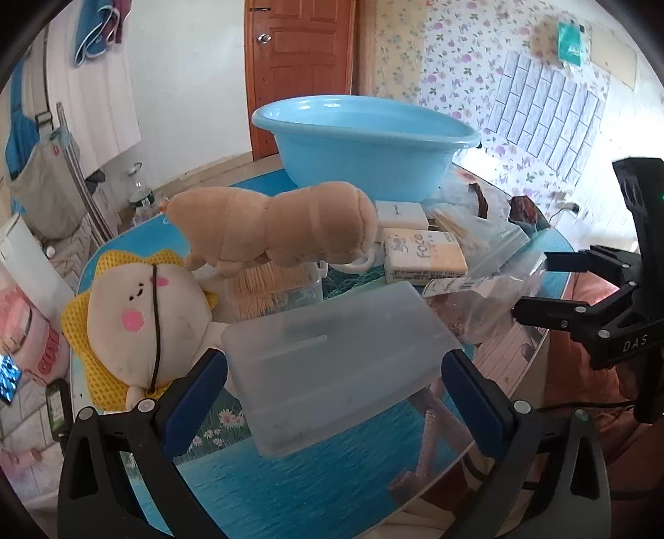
Q1. What is the distance between the camera and the frosted translucent lidded box at pixel [336, 365]?
A1. 0.151 m

Q2. Let me know whether the tabletop at pixel [291, 469] is farther from the camera than 0.29 m. Yes or no?
A2. no

Q3. What is the Euclidean distance between the spot at [404, 212] and the frosted translucent lidded box at pixel [336, 365]?
A3. 0.162 m

